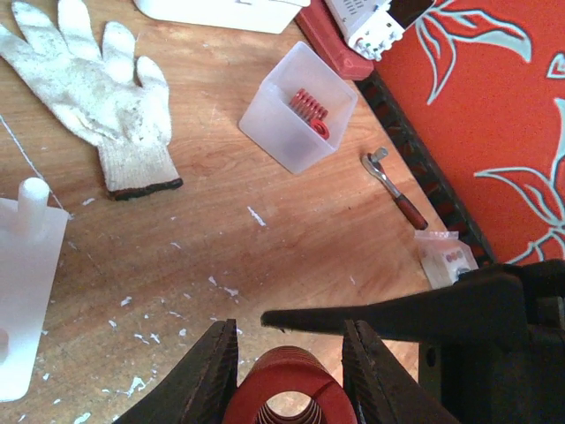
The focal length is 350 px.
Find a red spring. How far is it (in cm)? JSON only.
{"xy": [305, 105], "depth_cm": 47.7}
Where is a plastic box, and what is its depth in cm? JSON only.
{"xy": [269, 123], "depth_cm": 38.5}
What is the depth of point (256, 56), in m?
0.502
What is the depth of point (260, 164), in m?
0.406
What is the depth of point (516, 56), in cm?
55.9
